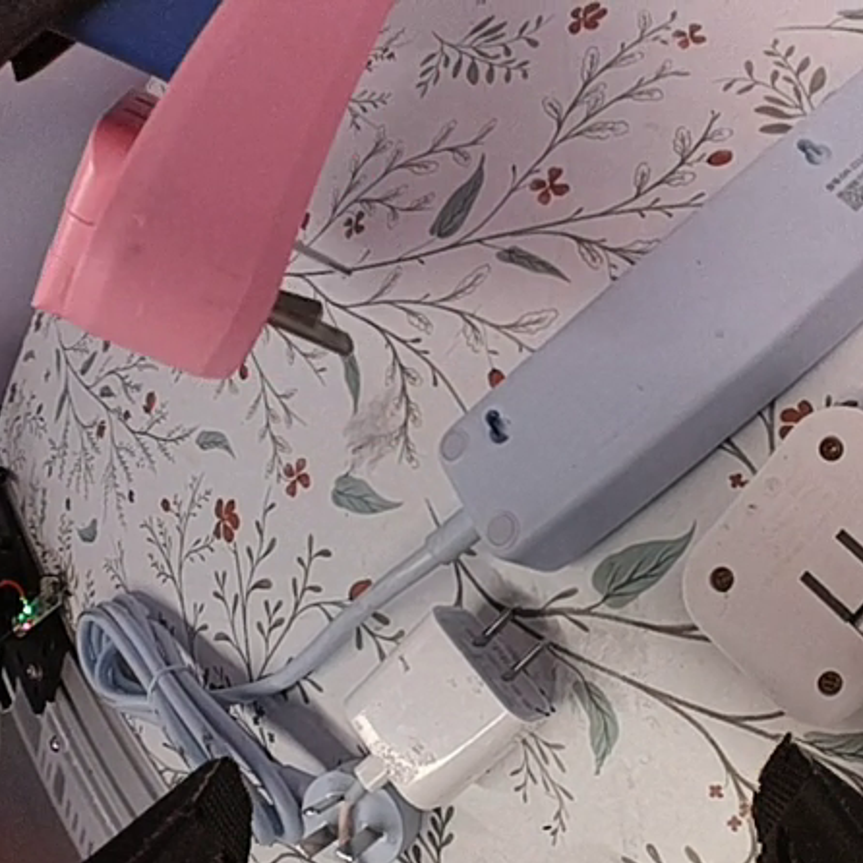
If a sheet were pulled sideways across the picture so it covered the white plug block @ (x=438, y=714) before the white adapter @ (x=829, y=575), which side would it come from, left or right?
Left.
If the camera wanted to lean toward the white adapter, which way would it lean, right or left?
Right.
